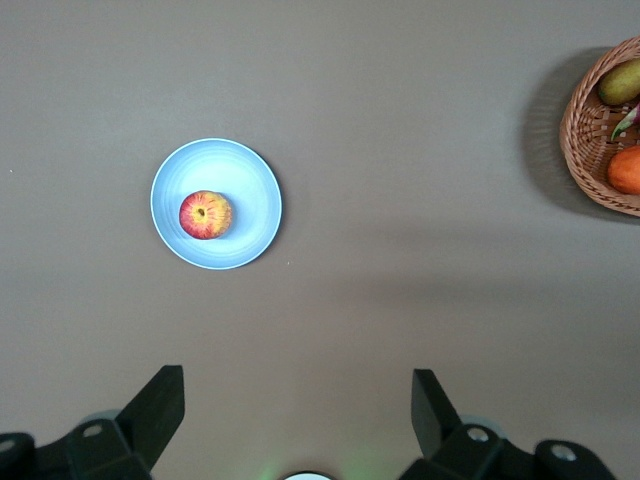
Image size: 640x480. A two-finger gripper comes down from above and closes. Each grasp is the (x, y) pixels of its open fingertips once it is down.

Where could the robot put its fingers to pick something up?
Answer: [[198, 185], [220, 241]]

